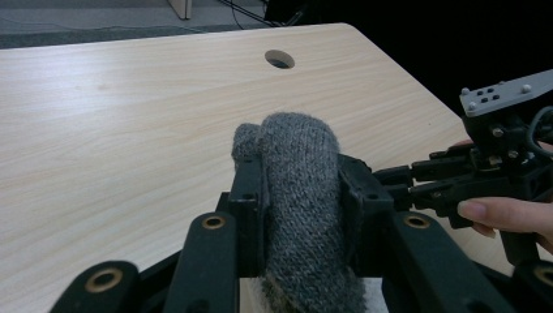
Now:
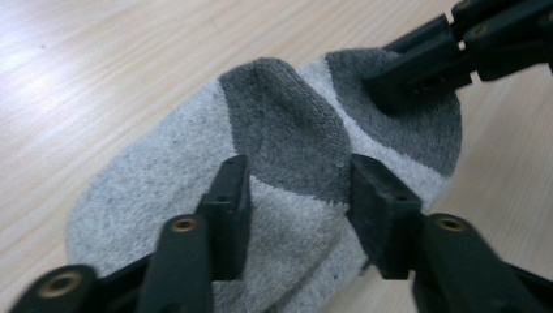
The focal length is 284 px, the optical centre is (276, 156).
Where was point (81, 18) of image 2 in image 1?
[227, 77]
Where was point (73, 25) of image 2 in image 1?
[222, 80]
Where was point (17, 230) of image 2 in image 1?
[182, 184]
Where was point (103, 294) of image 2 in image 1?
on the gripper
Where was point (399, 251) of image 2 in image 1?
on the gripper
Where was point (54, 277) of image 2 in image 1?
on the gripper
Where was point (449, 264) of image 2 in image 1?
on the gripper
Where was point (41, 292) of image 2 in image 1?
on the gripper
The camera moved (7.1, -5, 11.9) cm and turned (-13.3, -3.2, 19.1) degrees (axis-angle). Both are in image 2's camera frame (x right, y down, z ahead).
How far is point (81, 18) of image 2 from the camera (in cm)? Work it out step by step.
Same point in image 1: (227, 77)
Lens distortion: small
Without the rotation = (227, 77) rotated by (13.3, 3.2, -19.1) degrees = (203, 23)
Shift in x = 203 - 81 = 122 px
Pixels from centre = 203 - 276 = -73 px
Depth = (focal length * move right - pixels from centre * move ahead) / shift = (284 * 7.1 - (-73) * 11.9) / 122 = (2016.4 - (-868.7)) / 122 = 2885.1 / 122 = 23.6 cm
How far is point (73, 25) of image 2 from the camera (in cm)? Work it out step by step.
Same point in image 1: (222, 80)
Lens distortion: small
Without the rotation = (222, 80) rotated by (13.3, 3.2, -19.1) degrees = (199, 28)
Shift in x = 199 - 73 = 126 px
Pixels from centre = 199 - 276 = -77 px
Depth = (focal length * move right - pixels from centre * move ahead) / shift = (284 * 7.1 - (-77) * 11.9) / 126 = (2016.4 - (-916.3)) / 126 = 2932.7 / 126 = 23.3 cm
